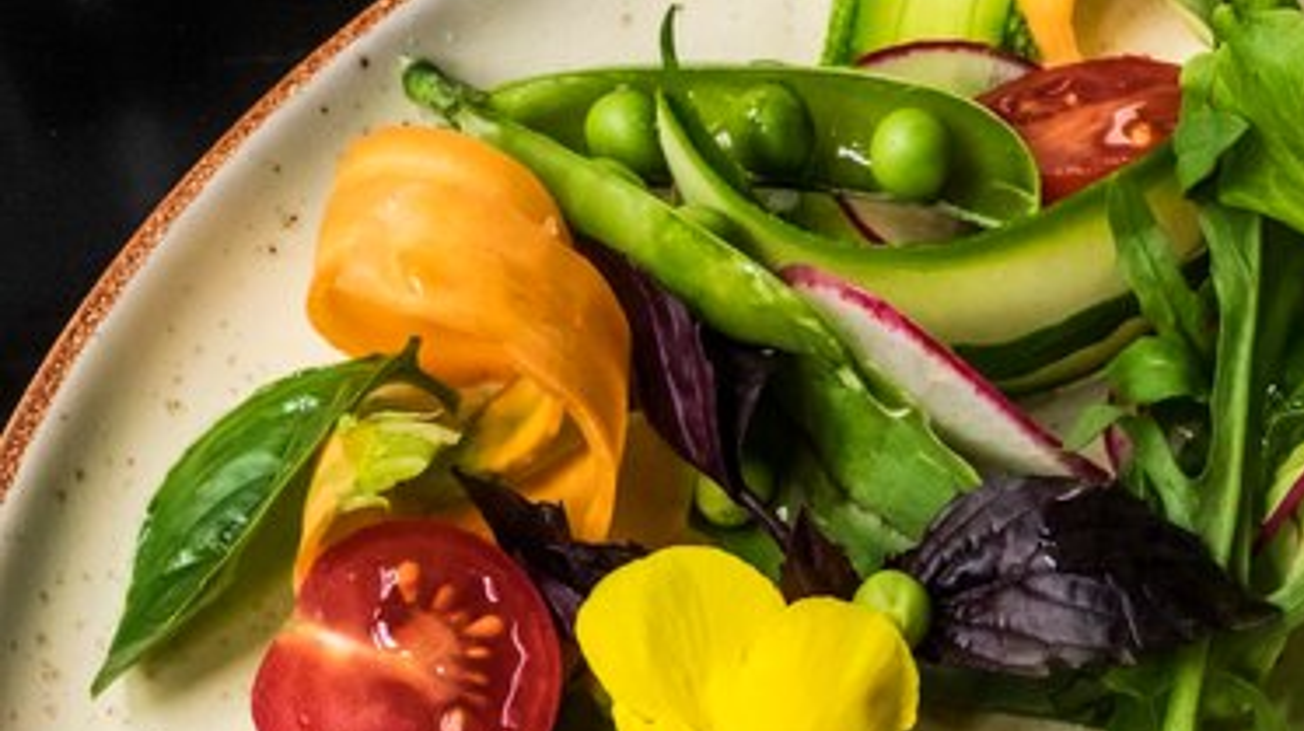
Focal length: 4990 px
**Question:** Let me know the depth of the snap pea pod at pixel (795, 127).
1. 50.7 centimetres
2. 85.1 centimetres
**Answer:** 1. 50.7 centimetres

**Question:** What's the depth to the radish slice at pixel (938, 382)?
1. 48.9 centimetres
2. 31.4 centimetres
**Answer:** 1. 48.9 centimetres

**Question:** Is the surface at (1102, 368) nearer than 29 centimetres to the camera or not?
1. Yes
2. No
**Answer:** 2. No

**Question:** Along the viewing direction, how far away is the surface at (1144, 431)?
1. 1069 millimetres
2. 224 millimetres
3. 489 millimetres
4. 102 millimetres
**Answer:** 3. 489 millimetres

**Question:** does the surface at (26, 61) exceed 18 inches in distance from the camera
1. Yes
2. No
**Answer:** 1. Yes

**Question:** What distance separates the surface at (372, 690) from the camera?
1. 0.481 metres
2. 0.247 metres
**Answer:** 1. 0.481 metres

